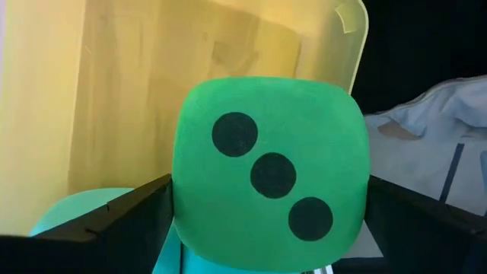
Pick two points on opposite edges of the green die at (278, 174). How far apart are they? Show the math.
Actual span ≈ 7.5 cm
Endpoints: (173, 167), (367, 181)
Span in the image = √((367 − 173)² + (181 − 167)²) = 195 px
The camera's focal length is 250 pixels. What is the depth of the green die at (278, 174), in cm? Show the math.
Depth = focal length × actual span ÷ span in the image = 250 × 7.5 ÷ 195 = 9.6 cm
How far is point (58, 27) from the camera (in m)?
0.163
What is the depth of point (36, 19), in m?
0.159
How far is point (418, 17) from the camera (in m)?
0.459
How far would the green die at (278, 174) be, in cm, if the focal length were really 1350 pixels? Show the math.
Depth = focal length × actual span ÷ span in the image = 1350 × 7.5 ÷ 195 = 51.9 cm
